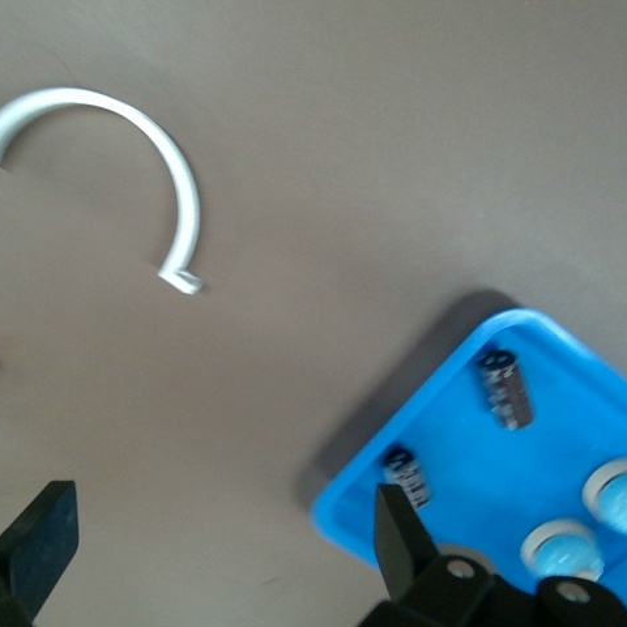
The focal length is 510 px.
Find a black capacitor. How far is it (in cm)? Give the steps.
Pixel: (498, 365)
Opposite edges: (495, 351), (517, 429)
Apparent size = sqrt((517 - 495)**2 + (429 - 351)**2) = 81 px
Real size ~ 6.6 cm
Distance = focal length * real size / apparent size = 510 * 6.6 / 81 = 41.6 cm
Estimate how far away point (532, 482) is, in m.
0.460
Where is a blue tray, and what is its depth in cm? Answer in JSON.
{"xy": [498, 482], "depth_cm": 46.1}
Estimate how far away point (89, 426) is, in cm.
45.0
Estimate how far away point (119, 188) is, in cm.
37.8
